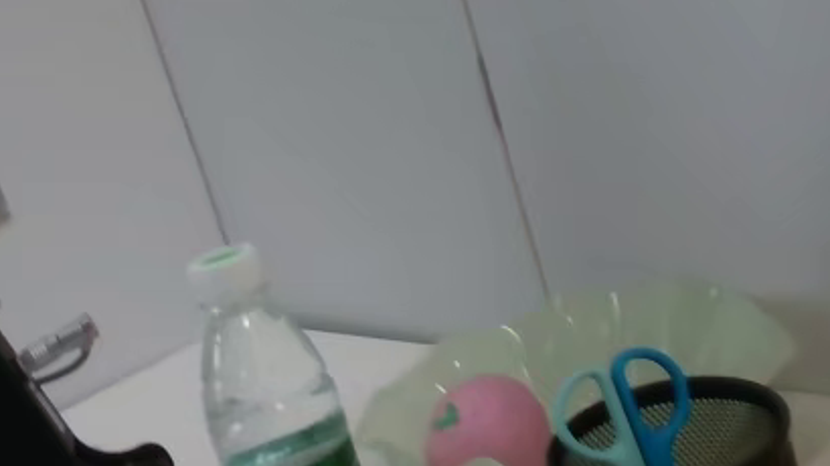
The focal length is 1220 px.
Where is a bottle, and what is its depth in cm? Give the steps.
Location: (284, 448)
Edge pixels: (219, 459), (344, 417)
Apparent size = √((344 − 219)² + (459 − 417)²) = 132 px
Actual size ≈ 5.8 cm
Distance from the camera = focal length × actual size / apparent size = 1220 × 5.8 / 132 = 53.6 cm
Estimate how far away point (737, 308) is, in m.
0.630
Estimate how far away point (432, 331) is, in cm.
88.3
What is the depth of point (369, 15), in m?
0.798
